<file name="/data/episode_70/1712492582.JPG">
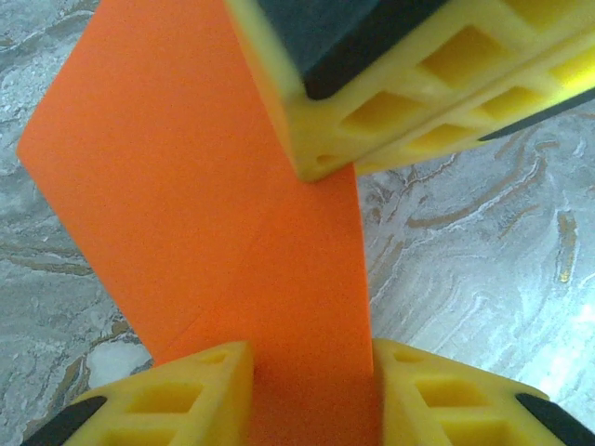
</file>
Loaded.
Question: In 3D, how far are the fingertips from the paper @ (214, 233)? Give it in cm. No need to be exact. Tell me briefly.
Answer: Distance from the fingertips to the paper @ (214, 233): 4 cm.

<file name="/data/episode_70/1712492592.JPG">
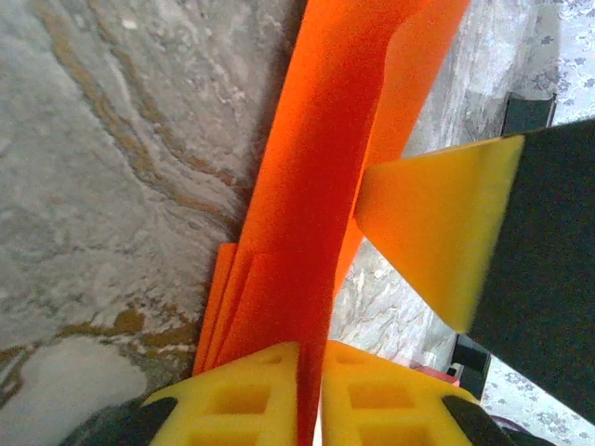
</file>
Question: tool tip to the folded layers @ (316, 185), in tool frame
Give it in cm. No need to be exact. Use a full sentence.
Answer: In the tool frame, the folded layers @ (316, 185) are offset from the fingertips by 0 cm to the right, 4 cm up and 1 cm forward.

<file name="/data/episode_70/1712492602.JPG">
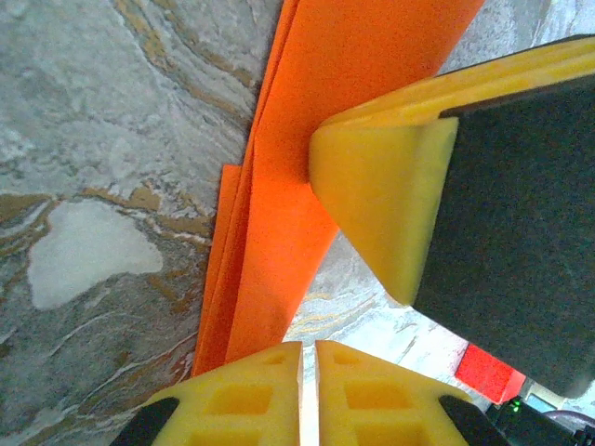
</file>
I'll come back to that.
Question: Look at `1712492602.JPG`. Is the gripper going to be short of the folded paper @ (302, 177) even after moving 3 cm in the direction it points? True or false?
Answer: false

